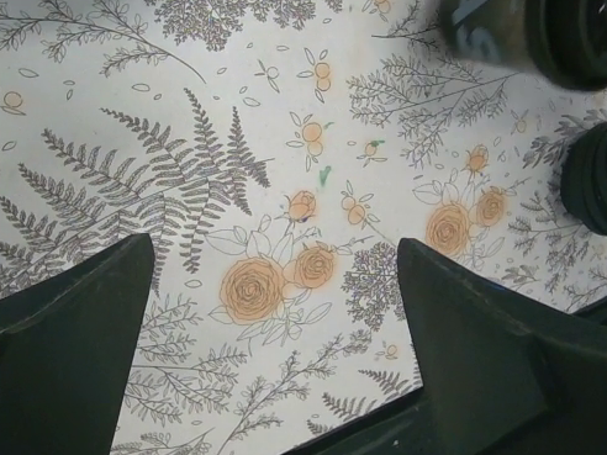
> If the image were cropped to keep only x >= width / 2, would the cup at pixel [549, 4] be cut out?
No.
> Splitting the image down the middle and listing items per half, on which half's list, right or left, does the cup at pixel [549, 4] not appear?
Left.
